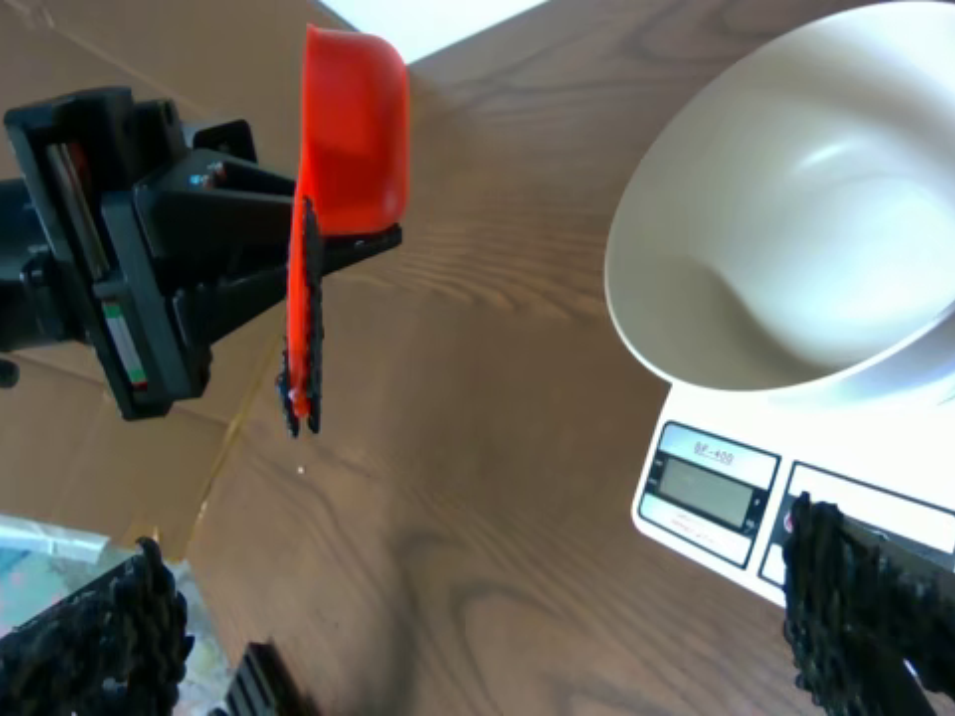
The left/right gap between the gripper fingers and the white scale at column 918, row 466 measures 17.9 centimeters right.
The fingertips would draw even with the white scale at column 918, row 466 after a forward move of 13.9 centimeters.
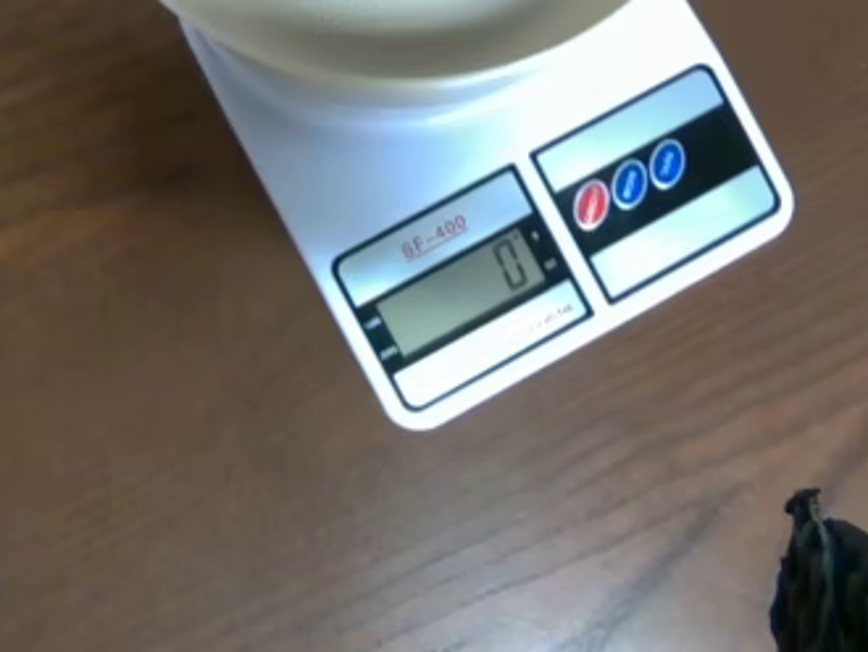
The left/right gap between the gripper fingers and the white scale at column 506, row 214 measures 3.8 centimeters right.
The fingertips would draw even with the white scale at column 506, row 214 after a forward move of 18.2 centimeters.
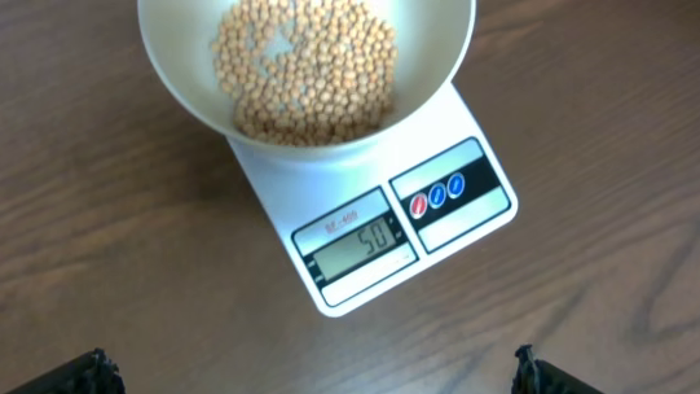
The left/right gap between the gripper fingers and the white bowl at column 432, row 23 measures 6.7 centimeters right.
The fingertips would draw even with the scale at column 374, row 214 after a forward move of 18.0 centimeters.
